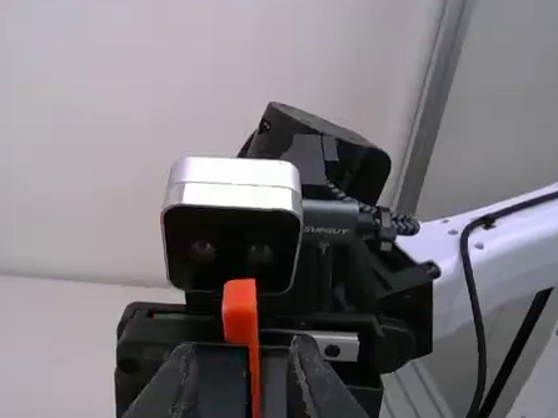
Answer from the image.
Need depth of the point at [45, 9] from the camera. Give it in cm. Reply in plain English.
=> That's 75 centimetres.
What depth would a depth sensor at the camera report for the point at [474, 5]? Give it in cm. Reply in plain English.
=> Maybe 80 centimetres.
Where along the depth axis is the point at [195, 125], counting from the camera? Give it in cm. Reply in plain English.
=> Around 86 centimetres.
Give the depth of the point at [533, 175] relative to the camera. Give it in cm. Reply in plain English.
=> It's roughly 98 centimetres from the lens.
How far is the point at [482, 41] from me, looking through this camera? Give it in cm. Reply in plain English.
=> 86 centimetres or so.
